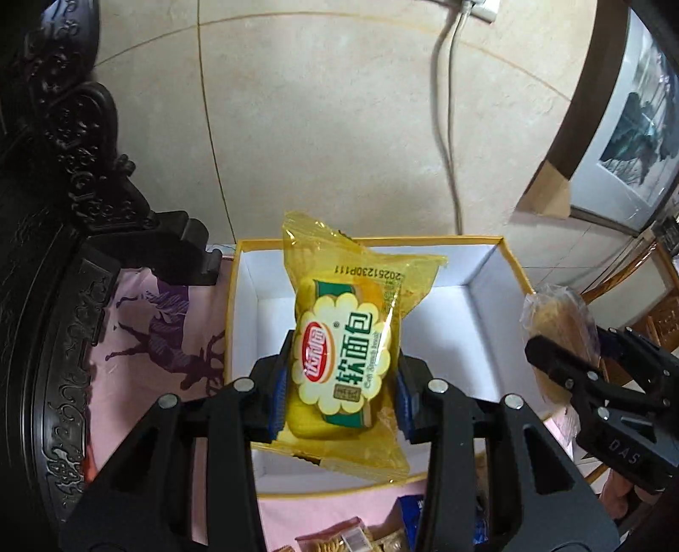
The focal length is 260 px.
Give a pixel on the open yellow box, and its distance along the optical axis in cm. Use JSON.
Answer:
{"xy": [516, 268], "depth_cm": 26.6}

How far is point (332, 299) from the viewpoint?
90 millimetres

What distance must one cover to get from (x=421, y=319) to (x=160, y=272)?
14.77 inches

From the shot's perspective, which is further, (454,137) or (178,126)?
(454,137)

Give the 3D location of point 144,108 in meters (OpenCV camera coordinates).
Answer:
(-0.227, -0.189, 0.196)

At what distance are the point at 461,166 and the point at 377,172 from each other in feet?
0.392

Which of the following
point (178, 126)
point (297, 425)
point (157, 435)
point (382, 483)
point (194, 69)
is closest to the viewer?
point (157, 435)

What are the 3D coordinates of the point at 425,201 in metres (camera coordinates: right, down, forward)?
(0.127, -0.101, 0.362)

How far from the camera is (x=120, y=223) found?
23.2 centimetres

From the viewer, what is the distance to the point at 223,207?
34.0 centimetres

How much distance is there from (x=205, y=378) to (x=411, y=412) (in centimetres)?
28.3

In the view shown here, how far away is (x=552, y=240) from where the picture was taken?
0.453m

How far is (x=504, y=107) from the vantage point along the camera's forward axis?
0.231 meters

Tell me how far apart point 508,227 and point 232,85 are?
49.2 cm

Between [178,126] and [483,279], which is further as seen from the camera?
[483,279]

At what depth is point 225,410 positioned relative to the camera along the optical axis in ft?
0.205

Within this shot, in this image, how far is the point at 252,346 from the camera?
26.7cm

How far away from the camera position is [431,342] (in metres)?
0.322

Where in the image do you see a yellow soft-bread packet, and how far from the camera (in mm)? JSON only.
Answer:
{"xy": [346, 348], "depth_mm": 84}
